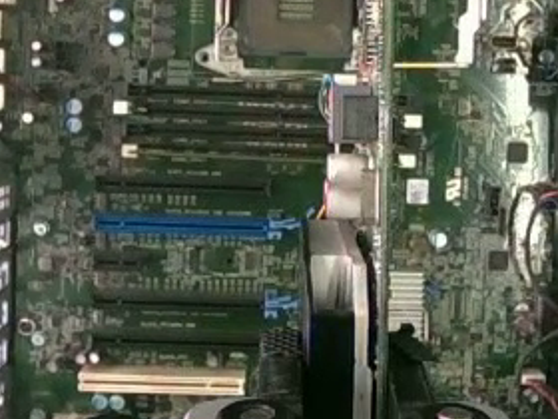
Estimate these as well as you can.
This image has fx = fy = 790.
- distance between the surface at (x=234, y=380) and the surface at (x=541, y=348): 16.4 centimetres
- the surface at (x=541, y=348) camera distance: 42.6 centimetres
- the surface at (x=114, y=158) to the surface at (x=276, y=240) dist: 9.5 centimetres
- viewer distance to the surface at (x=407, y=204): 41.6 centimetres
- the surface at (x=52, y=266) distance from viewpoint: 42.2 centimetres
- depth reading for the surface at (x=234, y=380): 41.6 centimetres
